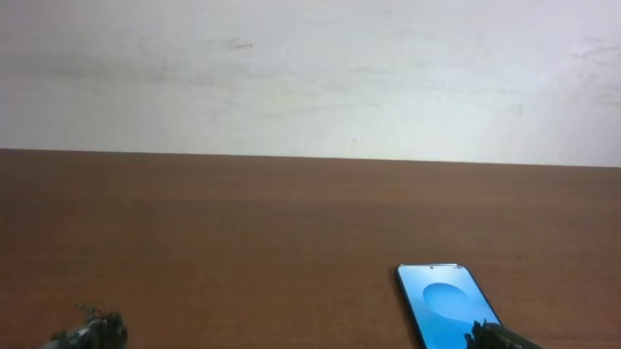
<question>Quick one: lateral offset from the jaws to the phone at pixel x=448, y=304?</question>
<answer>right by 0.131 metres</answer>
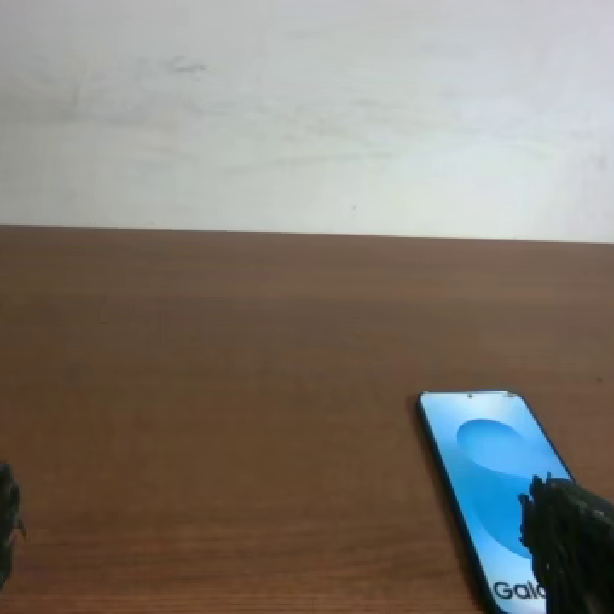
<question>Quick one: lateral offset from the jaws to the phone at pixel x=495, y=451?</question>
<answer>right by 0.131 metres</answer>
